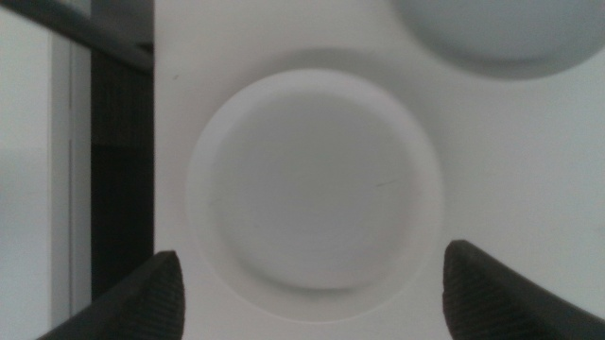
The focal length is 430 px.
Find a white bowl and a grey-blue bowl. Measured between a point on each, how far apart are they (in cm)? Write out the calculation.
White bowl: at (317, 179), depth ~ 33.2 cm
Grey-blue bowl: at (500, 34), depth ~ 32.3 cm
Gap across the image ~ 17.6 cm
Depth gap = 33.2 - 32.3 = 0.9 cm
Straight-line distance = sqrt(gap across the image**2 + depth gap**2) = sqrt(17.6**2 + 0.9**2) = 17.6 cm
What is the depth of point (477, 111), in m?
0.323
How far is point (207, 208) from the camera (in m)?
0.336
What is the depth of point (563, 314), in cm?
7.8
